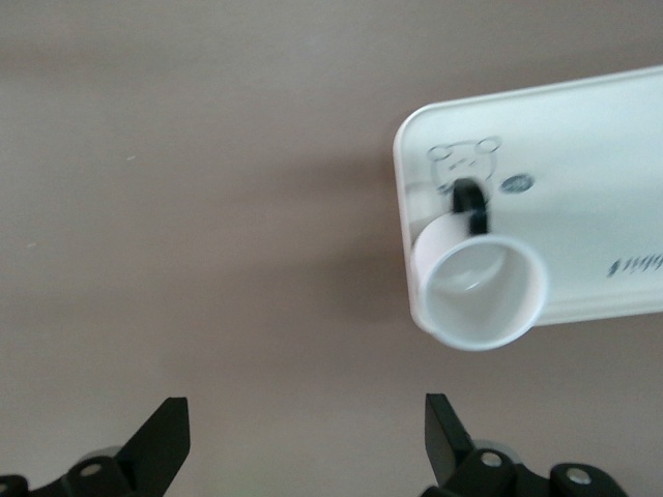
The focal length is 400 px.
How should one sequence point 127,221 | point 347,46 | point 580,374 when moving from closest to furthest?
point 347,46 < point 127,221 < point 580,374

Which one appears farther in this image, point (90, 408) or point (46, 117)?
point (90, 408)

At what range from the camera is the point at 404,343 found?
0.42 metres

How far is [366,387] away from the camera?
0.44 meters

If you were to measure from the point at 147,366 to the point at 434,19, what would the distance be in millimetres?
441

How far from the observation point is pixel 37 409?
1.556ft

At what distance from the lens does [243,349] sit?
0.43 metres

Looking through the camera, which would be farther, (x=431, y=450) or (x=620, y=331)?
(x=620, y=331)

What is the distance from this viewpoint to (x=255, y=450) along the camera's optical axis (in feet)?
1.58

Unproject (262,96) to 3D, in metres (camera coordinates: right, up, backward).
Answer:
(-0.061, 0.131, -0.336)

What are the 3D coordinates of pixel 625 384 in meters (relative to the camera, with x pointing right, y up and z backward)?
(0.311, -0.141, -0.425)

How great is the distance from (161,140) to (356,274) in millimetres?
216

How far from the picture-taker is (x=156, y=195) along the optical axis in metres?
0.37

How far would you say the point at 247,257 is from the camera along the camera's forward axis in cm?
39.0

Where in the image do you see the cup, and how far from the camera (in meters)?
(479,293), 0.385 meters

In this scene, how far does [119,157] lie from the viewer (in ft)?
1.18

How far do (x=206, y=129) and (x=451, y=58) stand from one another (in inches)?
8.35

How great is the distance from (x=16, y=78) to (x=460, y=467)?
43.5 cm
